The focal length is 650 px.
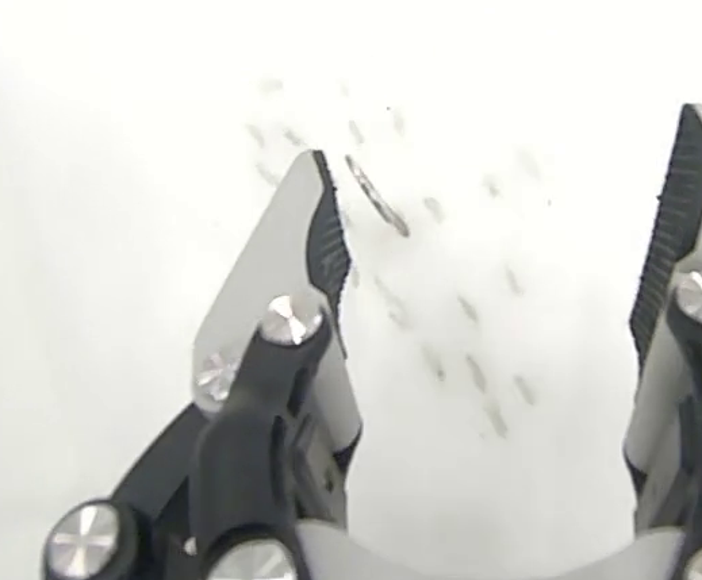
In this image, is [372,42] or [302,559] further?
[372,42]

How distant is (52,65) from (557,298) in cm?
17.1

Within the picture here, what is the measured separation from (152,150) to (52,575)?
0.451 ft

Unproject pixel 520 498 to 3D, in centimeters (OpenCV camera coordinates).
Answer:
(3.9, 4.7, 15.5)

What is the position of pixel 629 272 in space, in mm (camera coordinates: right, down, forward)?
(73, -4, 163)

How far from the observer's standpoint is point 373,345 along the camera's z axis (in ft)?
0.56

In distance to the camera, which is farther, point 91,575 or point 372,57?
point 372,57

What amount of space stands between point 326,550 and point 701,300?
2.02 inches

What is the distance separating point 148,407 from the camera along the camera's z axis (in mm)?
174

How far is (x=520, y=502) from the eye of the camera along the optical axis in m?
0.15

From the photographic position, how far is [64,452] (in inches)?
6.90

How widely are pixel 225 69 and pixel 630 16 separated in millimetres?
130

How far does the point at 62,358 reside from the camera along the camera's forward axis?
182 millimetres

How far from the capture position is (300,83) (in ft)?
0.64

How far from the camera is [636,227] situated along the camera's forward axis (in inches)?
6.53

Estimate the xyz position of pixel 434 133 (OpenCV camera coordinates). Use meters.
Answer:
(0.024, -0.045, 0.183)

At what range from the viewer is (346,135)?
0.19 meters

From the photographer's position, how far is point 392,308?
17.1 centimetres

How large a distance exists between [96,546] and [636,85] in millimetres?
173

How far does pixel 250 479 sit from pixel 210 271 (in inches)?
4.44
